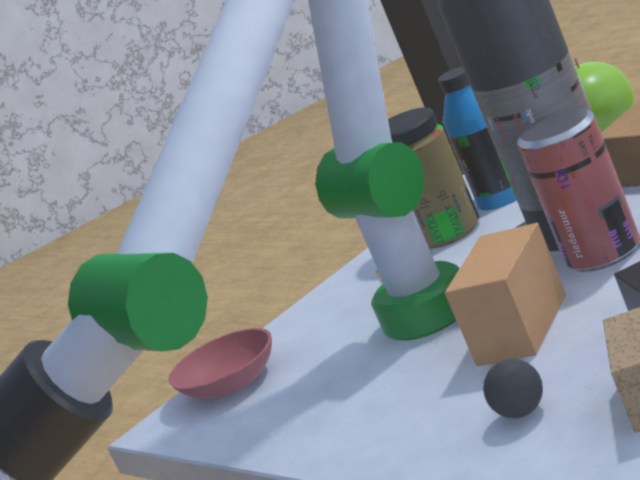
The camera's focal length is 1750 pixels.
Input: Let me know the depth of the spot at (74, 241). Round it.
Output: approximately 4.8 meters
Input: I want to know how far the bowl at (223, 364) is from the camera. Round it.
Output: approximately 1.6 meters
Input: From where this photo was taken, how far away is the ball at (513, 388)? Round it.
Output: approximately 1.2 meters
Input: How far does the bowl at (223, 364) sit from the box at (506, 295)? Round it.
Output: approximately 0.3 meters
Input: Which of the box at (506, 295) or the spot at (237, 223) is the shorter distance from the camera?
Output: the box at (506, 295)
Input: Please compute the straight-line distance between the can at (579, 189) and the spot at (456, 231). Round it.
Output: approximately 0.2 meters
